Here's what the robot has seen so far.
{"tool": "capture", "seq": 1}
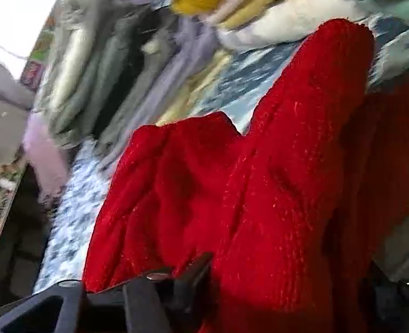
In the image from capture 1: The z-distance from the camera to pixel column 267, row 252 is 10.2 centimetres.
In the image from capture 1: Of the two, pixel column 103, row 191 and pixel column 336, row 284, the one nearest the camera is pixel column 336, row 284.
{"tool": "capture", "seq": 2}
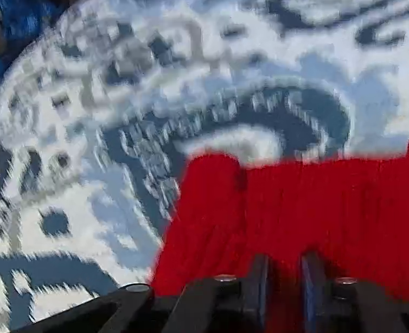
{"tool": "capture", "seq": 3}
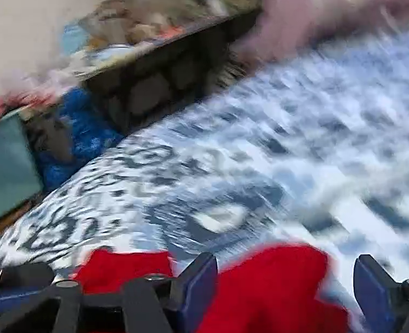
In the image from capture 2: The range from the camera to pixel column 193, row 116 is 30.8 centimetres.
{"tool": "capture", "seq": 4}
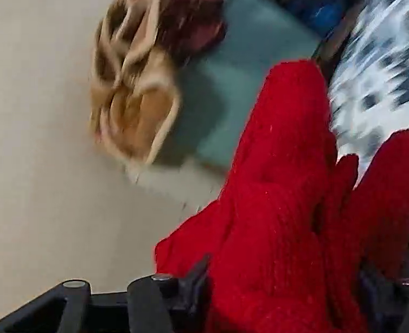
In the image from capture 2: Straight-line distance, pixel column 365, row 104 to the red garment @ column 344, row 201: 8.5 centimetres.
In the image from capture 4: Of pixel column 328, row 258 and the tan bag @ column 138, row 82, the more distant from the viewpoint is the tan bag @ column 138, row 82.
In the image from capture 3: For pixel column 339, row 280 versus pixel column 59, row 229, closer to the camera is pixel column 339, row 280.
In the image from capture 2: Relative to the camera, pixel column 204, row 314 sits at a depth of 7.8 centimetres.
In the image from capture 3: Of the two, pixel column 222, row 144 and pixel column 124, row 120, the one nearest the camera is pixel column 222, row 144.
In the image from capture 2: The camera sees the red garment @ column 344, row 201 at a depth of 17.4 centimetres.
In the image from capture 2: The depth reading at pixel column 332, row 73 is 26.6 centimetres.
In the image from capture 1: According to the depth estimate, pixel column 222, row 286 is 10.8 centimetres from the camera.
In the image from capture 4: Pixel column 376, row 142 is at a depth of 30.1 centimetres.
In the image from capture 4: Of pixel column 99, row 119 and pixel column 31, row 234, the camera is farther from pixel column 31, row 234.
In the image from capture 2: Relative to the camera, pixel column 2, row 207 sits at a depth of 36.2 centimetres.
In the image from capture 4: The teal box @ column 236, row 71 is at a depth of 102.1 centimetres.
